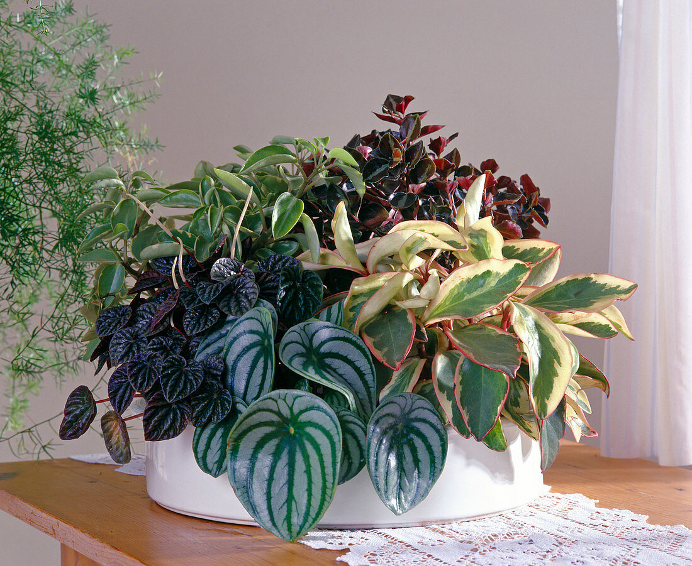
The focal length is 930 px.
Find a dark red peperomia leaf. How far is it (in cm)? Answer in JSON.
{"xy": [77, 413], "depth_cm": 75.8}
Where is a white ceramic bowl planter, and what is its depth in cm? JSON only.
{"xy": [357, 497], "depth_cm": 70.9}
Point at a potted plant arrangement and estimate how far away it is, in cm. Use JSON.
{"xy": [338, 318], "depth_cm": 73.8}
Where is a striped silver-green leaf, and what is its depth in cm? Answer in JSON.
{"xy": [285, 460], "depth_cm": 65.5}
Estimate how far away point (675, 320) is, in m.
1.12
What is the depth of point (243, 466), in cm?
65.7
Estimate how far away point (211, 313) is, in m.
0.73
